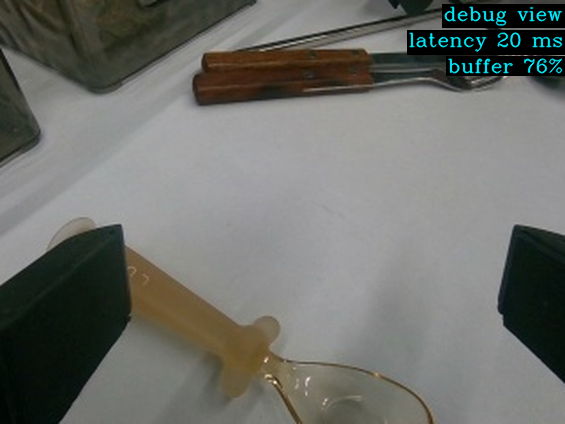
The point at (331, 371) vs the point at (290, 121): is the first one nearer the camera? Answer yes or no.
yes
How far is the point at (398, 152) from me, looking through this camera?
I'd say 191 millimeters.
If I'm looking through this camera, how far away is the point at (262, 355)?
It's about 119 millimeters away.
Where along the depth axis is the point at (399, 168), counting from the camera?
Approximately 184 millimeters.
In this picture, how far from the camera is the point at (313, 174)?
It's about 177 millimeters away.
